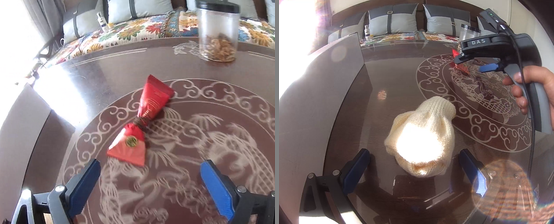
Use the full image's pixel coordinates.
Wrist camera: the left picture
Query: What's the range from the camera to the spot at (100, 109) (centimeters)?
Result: 24.3 centimeters
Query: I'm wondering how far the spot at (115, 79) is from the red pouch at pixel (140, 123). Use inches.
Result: 6.2 inches
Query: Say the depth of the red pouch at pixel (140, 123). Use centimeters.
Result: 17.0 centimeters
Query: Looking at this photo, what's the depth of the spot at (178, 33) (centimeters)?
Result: 58.1 centimeters
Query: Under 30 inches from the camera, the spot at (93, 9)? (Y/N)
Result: N
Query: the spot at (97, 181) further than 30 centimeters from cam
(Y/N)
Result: N
